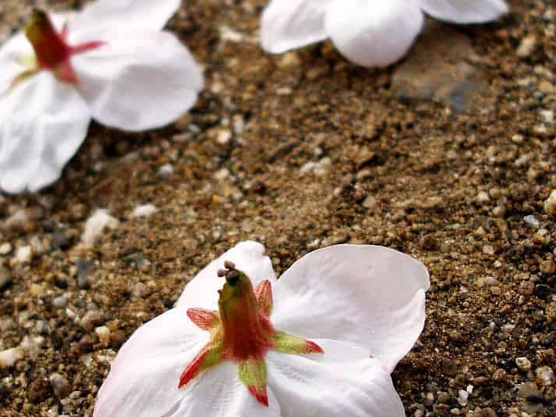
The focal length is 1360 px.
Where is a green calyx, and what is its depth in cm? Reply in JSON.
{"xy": [242, 333], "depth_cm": 12.5}
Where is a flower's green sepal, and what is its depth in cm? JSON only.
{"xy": [293, 344], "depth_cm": 12.7}
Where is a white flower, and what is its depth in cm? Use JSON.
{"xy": [269, 376], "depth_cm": 12.5}
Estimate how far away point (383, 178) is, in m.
0.150
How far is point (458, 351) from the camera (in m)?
0.133
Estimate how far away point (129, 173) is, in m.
0.159
